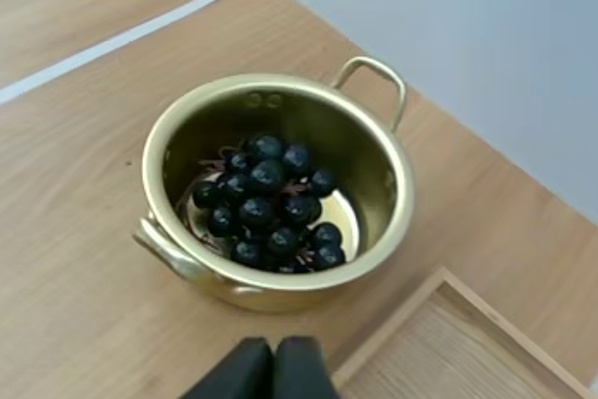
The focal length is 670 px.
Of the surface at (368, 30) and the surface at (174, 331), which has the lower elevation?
surface at (174, 331)

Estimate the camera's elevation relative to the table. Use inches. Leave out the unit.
15

